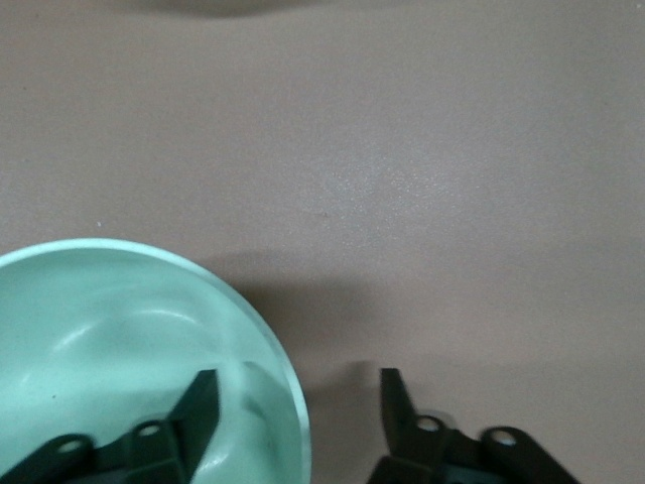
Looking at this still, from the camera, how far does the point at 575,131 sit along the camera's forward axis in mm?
173

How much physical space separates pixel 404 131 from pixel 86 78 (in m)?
0.137

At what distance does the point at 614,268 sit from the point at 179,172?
0.636ft

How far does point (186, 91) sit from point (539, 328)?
0.183 meters

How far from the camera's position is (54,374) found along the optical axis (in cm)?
15.3

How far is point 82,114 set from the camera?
16.3cm

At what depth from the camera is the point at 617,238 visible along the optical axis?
172 mm

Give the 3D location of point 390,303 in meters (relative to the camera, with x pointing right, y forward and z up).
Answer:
(0.028, 0.166, -0.025)

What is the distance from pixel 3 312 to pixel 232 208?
3.46 inches

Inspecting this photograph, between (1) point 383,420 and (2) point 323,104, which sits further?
(2) point 323,104

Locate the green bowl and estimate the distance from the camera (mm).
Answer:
[111,343], 157 mm

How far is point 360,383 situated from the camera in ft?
0.542

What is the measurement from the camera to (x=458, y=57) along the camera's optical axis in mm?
171

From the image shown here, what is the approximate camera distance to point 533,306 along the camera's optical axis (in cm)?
16.9

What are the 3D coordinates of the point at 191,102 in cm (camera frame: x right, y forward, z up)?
(-5.7, 16.5, 6.0)

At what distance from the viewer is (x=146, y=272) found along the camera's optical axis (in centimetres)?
14.7

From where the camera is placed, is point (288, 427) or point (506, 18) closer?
point (288, 427)
